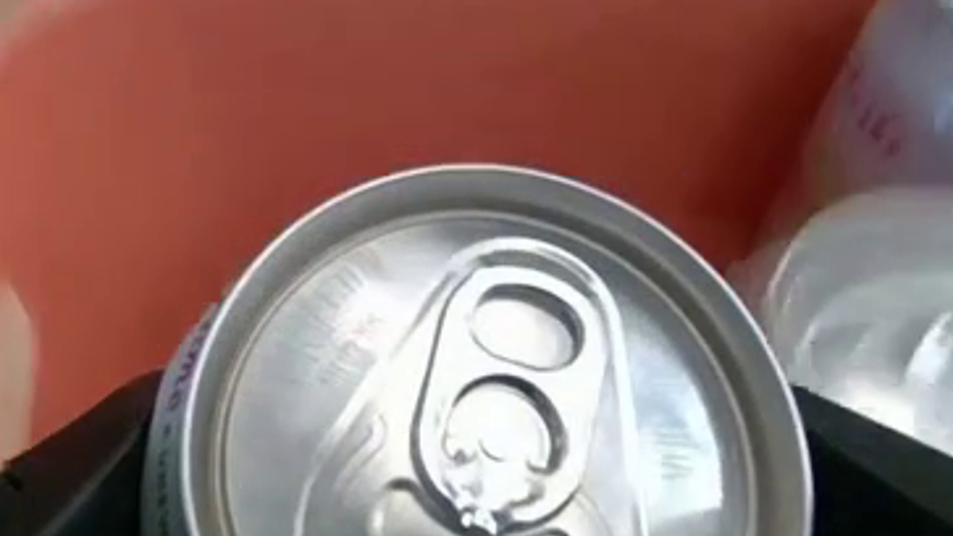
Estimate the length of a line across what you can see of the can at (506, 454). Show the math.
True size: about 6.2 cm
Edges: (150, 454), (804, 454)
Apparent size = 804 - 150 = 654 px
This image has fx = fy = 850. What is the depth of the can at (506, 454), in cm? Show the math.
Distance = focal length * true size / apparent size = 850 * 6.2 / 654 = 8.1 cm
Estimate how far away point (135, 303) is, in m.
0.213
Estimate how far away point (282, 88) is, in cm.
20.5
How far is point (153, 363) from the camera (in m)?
0.225
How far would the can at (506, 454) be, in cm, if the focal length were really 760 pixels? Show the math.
Distance = focal length * true size / apparent size = 760 * 6.2 / 654 = 7.2 cm
